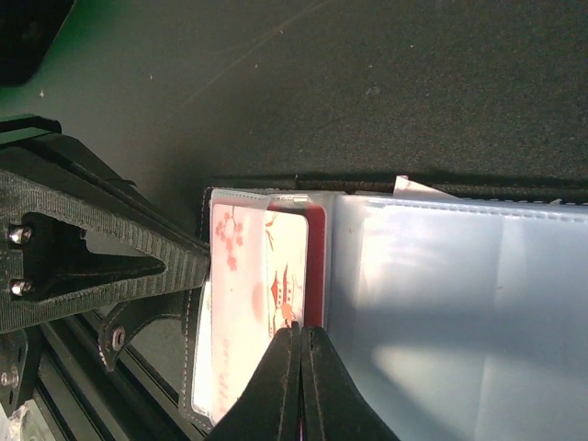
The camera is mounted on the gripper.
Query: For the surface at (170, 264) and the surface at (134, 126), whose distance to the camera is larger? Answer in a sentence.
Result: Of the surface at (170, 264) and the surface at (134, 126), the one with the larger depth is the surface at (134, 126).
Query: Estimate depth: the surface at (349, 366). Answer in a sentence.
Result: The depth at the surface at (349, 366) is 108 mm.
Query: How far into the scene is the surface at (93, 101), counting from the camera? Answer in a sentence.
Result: The distance between the lens and the surface at (93, 101) is 231 mm.
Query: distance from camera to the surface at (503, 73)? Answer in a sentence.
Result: By my estimate, the surface at (503, 73) is 93 mm from the camera.
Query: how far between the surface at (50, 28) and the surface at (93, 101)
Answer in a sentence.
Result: The distance of the surface at (50, 28) from the surface at (93, 101) is about 108 mm.
